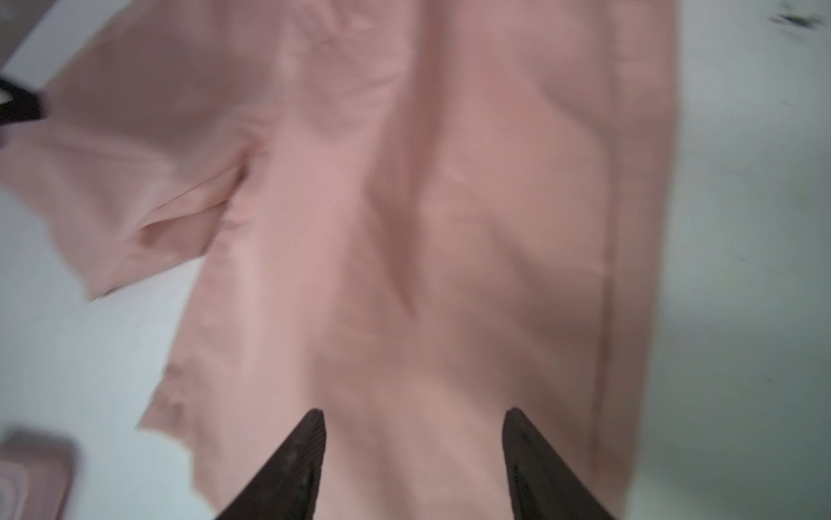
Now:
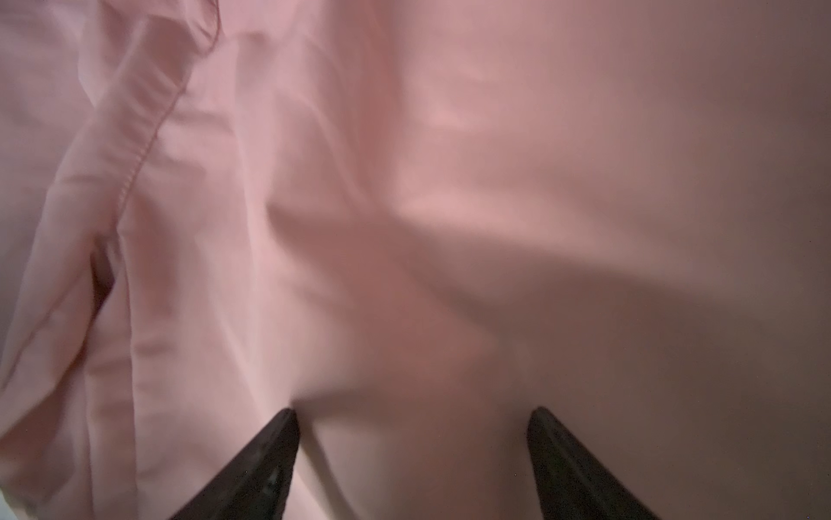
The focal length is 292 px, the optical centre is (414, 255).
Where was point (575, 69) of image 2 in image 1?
[554, 99]
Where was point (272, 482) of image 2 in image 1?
on the gripper
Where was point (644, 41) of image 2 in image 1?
[585, 94]
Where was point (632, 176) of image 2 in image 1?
[574, 148]
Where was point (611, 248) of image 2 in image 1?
[561, 177]
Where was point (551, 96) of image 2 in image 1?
[542, 108]
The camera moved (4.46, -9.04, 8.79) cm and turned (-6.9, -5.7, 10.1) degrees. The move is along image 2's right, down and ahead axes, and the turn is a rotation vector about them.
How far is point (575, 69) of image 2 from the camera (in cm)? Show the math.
Same point in image 1: (554, 99)
Lens distortion: small, but non-square pixels can throw off triangulation
Depth by eye ≈ 10.5 cm
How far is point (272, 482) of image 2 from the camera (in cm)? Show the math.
Same point in image 1: it moves with the camera, so can't triangulate
Depth by eye ≈ 7.9 cm
